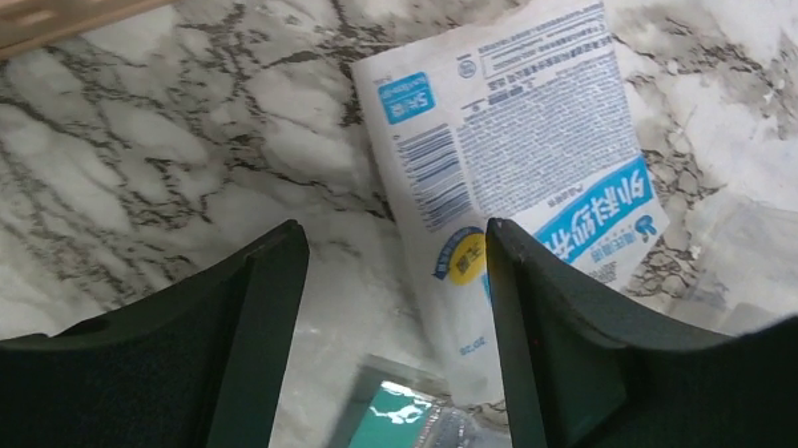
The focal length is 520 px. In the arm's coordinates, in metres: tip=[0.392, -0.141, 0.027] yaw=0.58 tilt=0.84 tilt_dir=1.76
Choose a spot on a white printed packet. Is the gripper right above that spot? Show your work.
White printed packet: at (499, 118)
Going straight down, the gripper lands at: (379, 220)
Error right in the image: about 0.039 m
Error up in the image: about 0.031 m
Image right, in the arm's axes = (cos(yaw), sin(yaw)) = (cos(0.58), sin(0.58)) = (0.836, 0.548)
Image up, in the arm's axes = (-sin(yaw), cos(yaw)) = (-0.548, 0.836)
Move = error right * image right + error up * image up = 0.039 * (0.836, 0.548) + 0.031 * (-0.548, 0.836) = (0.016, 0.047) m
Goal = tip + move = (0.392, -0.141) + (0.016, 0.047) = (0.408, -0.094) m
Length of the move = sqrt(0.016^2 + 0.047^2) = 0.050 m
Lined up (within 0.02 m)? 0.050 >= 0.02, so no
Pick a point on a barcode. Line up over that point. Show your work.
Barcode: at (428, 154)
Going straight down, the gripper lands at: (379, 220)
Error right in the image: about 0.015 m
Error up in the image: about 0.020 m
Image right, in the arm's axes = (cos(yaw), sin(yaw)) = (cos(0.58), sin(0.58)) = (0.836, 0.548)
Image up, in the arm's axes = (-sin(yaw), cos(yaw)) = (-0.548, 0.836)
Move = error right * image right + error up * image up = 0.015 * (0.836, 0.548) + 0.020 * (-0.548, 0.836) = (0.002, 0.025) m
Goal = tip + move = (0.392, -0.141) + (0.002, 0.025) = (0.394, -0.116) m
Length of the move = sqrt(0.002^2 + 0.025^2) = 0.025 m
Lined up before the move (within 0.02 m)? 0.025 >= 0.02, so no
